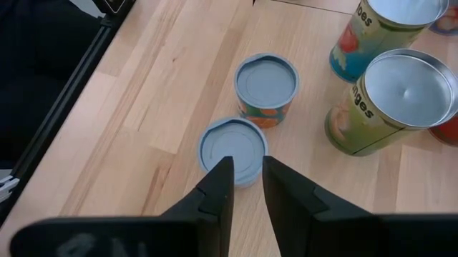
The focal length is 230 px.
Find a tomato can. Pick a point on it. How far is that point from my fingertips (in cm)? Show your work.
Where the fingertips would meet: at (249, 168), depth ≈ 10.9 cm
Tomato can: at (266, 83), depth ≈ 24.1 cm
Ahead = object depth − fingertip depth = 24.1 − 10.9 = 13.2 cm
Right of the fingertips ≈ 3.0 cm
Down from the fingertips ≈ -6.5 cm
Straight-line distance = √(ahead² + right² + down²) = √(13.2² + 3.0² + (-6.5)²) = 15.0 cm
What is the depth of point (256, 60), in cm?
24.6
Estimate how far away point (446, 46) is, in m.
0.347
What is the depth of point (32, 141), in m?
0.342
